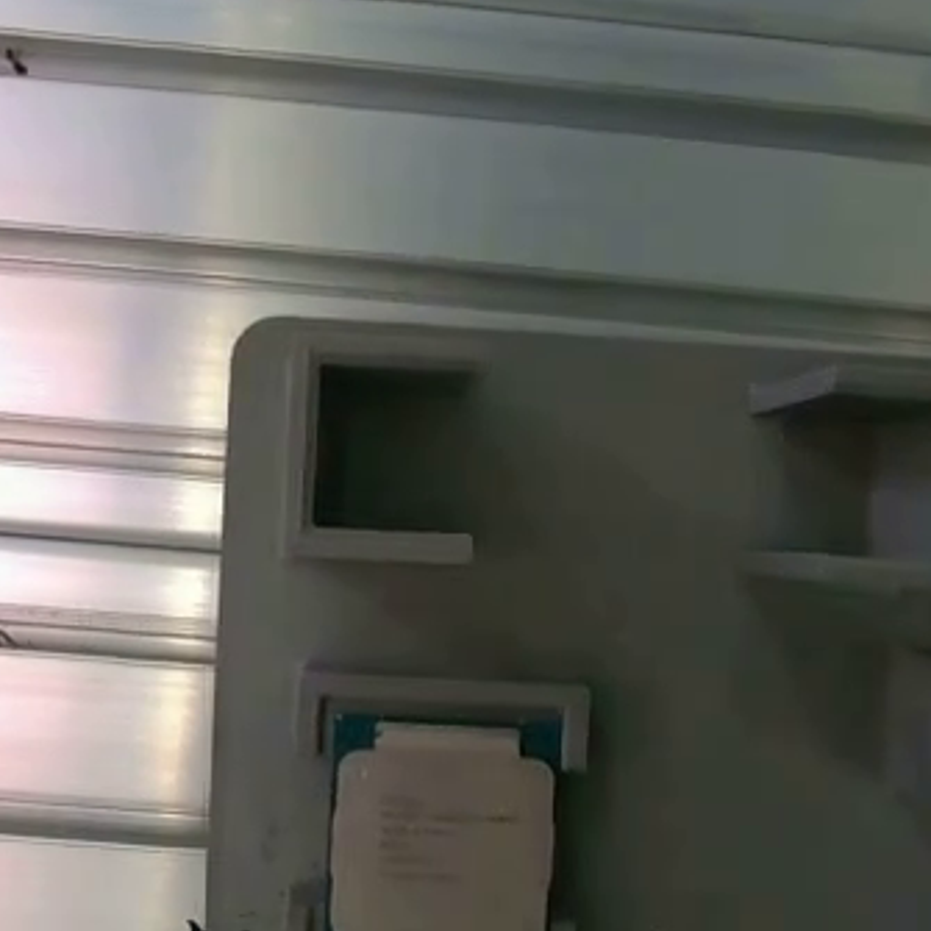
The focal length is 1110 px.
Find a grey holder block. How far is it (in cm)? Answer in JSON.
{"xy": [893, 454], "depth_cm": 21.9}
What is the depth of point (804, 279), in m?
0.23
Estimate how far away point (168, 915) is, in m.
0.23
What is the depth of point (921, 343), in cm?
23.6
